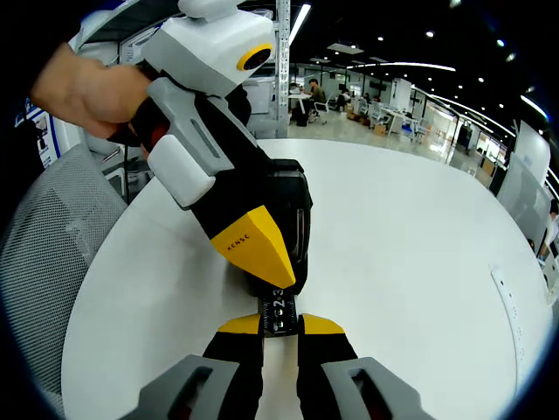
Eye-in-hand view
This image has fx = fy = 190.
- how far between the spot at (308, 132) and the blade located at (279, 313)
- A string stretched from the spot at (308, 132) to the blade located at (279, 313) would measure 360.5 centimetres.
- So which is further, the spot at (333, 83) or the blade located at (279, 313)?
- For the spot at (333, 83) versus the blade located at (279, 313), the deeper object is the spot at (333, 83).
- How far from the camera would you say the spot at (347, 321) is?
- The scene depth at the spot at (347, 321) is 12.3 centimetres.
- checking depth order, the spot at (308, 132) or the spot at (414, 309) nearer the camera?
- Comparing the spot at (308, 132) with the spot at (414, 309), the nearer to the camera is the spot at (414, 309).
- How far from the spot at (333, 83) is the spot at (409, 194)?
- As the crow flies, the spot at (409, 194) to the spot at (333, 83) is 621.2 centimetres.
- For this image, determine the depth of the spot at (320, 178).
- Judging by eye, the spot at (320, 178) is 29.4 centimetres from the camera.
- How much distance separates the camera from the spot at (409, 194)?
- The spot at (409, 194) appears at a camera distance of 27.2 centimetres.
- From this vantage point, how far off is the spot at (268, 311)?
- Measured from the camera, the spot at (268, 311) is 11.2 centimetres away.
